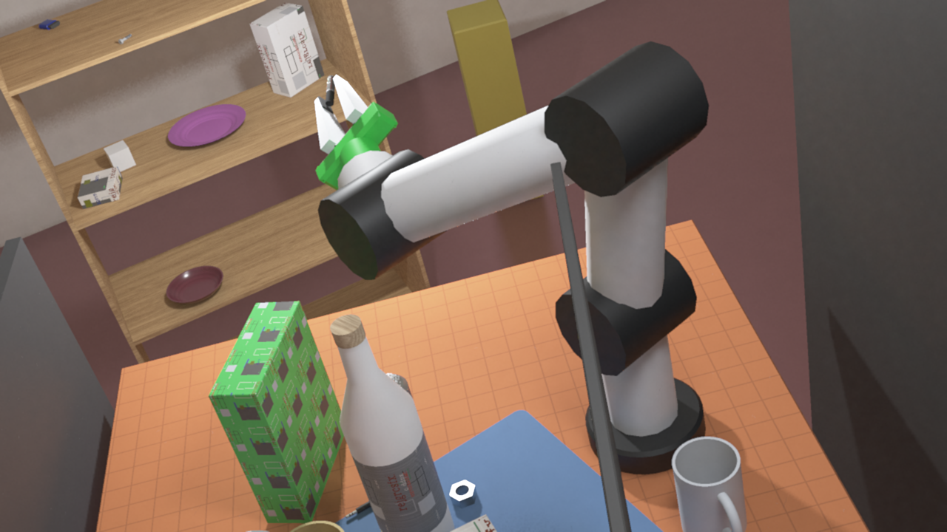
the spot at column 303, row 362 depth from viewpoint - 132 cm
camera depth of the box near column 280, row 411 - 125 cm
sensor-to-battery near column 330, row 91 distance - 146 cm
